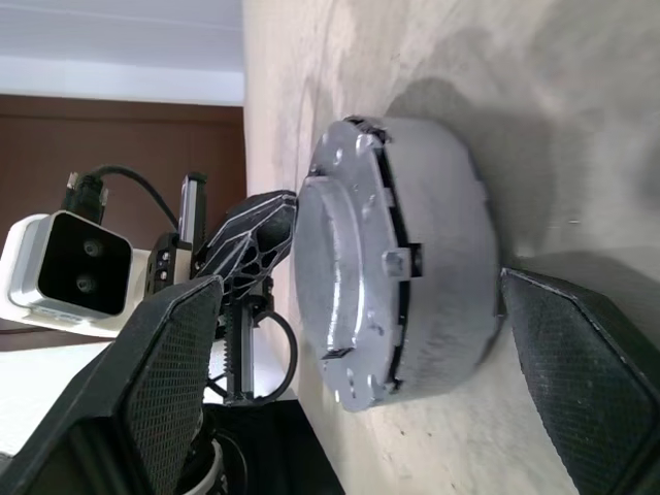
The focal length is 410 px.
the spot at (426, 238) camera distance: 9.1 cm
the spot at (426, 257) range from camera: 9.1 cm
estimated depth of the housing located at (443, 258): 9.2 cm
camera-to-spot at (572, 80) distance: 8.5 cm
the spot at (566, 26) camera distance: 8.5 cm
the spot at (491, 266) farther than the spot at (156, 436) by: 2.8 cm
the spot at (404, 303) observed depth: 9.4 cm
3D distance between the housing located at (443, 258) and the spot at (566, 26): 5.5 cm
